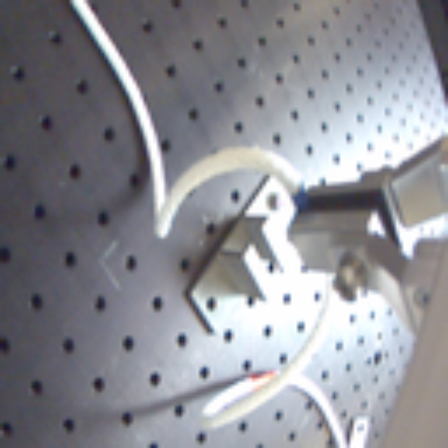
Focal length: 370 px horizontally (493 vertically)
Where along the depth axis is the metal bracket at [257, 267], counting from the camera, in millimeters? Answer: 217 mm
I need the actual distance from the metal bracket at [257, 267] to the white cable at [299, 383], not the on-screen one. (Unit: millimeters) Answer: 97 mm
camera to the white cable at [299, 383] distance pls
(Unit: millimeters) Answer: 270 mm
